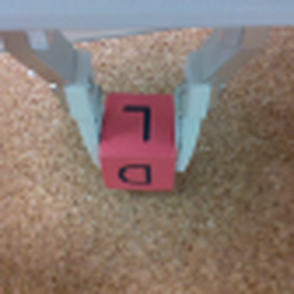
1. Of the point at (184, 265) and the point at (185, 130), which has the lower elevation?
The point at (184, 265).
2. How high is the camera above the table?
About 19.4 cm.
